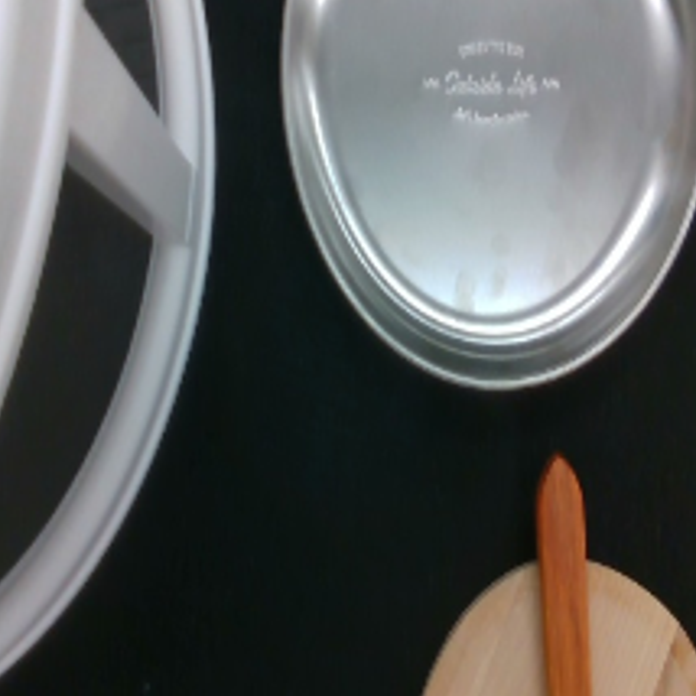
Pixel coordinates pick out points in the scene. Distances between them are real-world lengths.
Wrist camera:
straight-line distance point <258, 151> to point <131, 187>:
10.9 cm
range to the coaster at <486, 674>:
30.8 cm
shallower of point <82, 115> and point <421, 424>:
Point <82, 115>
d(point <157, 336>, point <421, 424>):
10.4 cm
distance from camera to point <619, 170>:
31.8 cm
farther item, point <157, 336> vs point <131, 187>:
Point <157, 336>
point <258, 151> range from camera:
32.3 cm
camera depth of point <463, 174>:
31.8 cm
